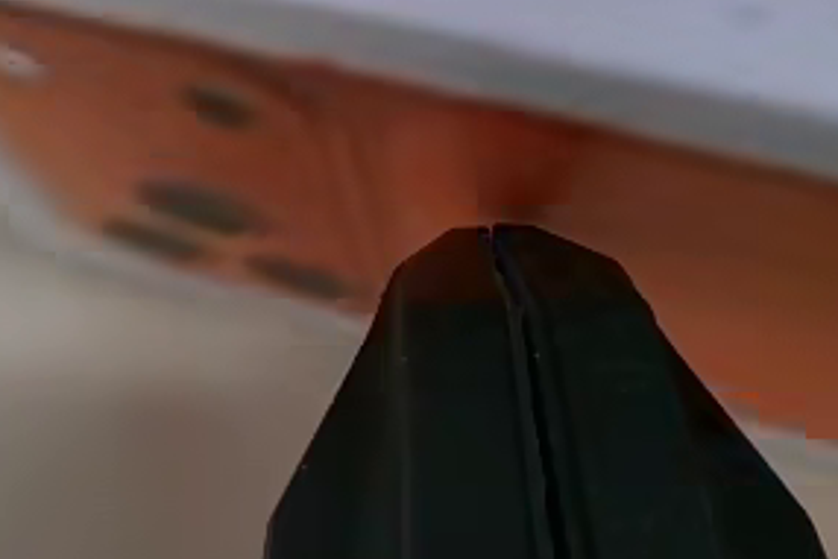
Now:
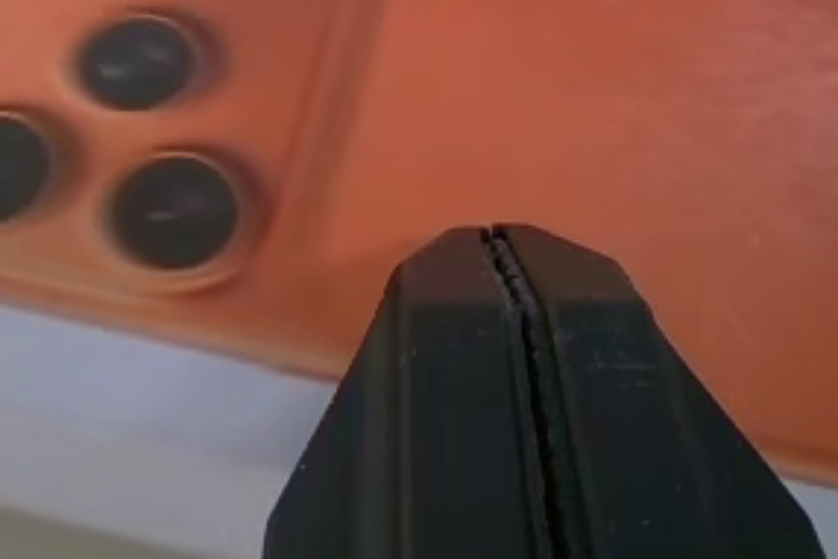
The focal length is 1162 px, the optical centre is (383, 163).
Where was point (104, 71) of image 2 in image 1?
moved
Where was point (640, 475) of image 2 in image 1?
on the gripper
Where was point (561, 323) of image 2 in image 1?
on the gripper
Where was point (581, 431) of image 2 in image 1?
on the gripper
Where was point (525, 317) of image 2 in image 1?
on the gripper
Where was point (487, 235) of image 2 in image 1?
on the gripper
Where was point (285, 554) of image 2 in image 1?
on the gripper
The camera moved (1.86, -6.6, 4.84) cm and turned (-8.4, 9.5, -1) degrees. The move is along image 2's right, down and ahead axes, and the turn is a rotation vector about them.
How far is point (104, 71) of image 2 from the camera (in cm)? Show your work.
In image 1: it moved, so can't triangulate
Depth ≈ 11.3 cm
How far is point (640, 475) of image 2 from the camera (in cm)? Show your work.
In image 1: it moves with the camera, so can't triangulate
Depth ≈ 6.4 cm
